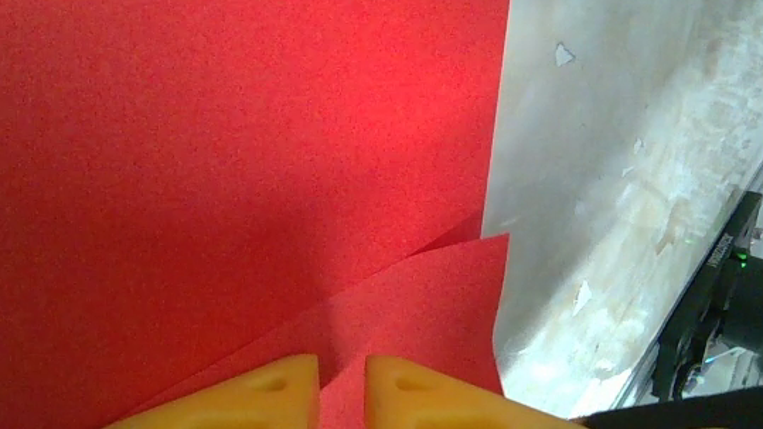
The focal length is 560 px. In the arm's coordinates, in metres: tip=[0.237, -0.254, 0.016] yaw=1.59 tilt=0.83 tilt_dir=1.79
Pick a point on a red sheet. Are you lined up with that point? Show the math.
Red sheet: pixel (196, 74)
Going straight down, the gripper lands at: (327, 373)
Error right in the image ≈ -0.021 m
Error up in the image ≈ 0.053 m
Image right, in the arm's axes = (cos(yaw), sin(yaw)) = (cos(1.59), sin(1.59)) = (-0.019, 1.000)
Image up, in the arm's axes = (-sin(yaw), cos(yaw)) = (-1.000, -0.019)
Move = error right × image right + error up × image up = -0.021 × (-0.019, 1.000) + 0.053 × (-1.000, -0.019) = (-0.053, -0.022) m
Goal = tip + move = (0.237, -0.254) + (-0.053, -0.022) = (0.184, -0.276) m
Distance to move = √((-0.053)² + (-0.022)²) = 0.057 m
Lined up (within 0.02 m)? 0.057 ≥ 0.02, so no
